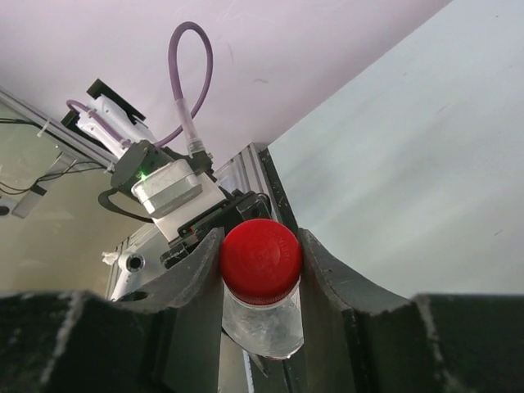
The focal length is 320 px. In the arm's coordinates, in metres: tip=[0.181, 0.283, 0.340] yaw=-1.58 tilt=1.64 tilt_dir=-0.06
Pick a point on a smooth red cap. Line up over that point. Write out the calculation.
Smooth red cap: pixel (260, 253)
Spot straight below the gripper: (445, 384)
Offset right in the image ≈ 0.010 m, after correcting for the viewing angle (in raw pixels, the point is left of the landing spot)
Offset up in the image ≈ -0.024 m, after correcting for the viewing angle (in raw pixels, the point is above the landing spot)
Image right, in the arm's axes = (cos(yaw), sin(yaw)) = (cos(-1.58), sin(-1.58)) = (-0.009, -1.000)
Image up, in the arm's axes = (-sin(yaw), cos(yaw)) = (1.000, -0.009)
Move = offset right × image right + offset up × image up = 0.010 × (-0.009, -1.000) + (-0.024) × (1.000, -0.009) = (-0.024, -0.010) m
Target = tip + move = (0.181, 0.283) + (-0.024, -0.010) = (0.157, 0.273) m
Distance to move = √((-0.024)² + (-0.010)²) = 0.026 m
Already lined up (within 0.02 m)? 0.026 ≥ 0.02, so no
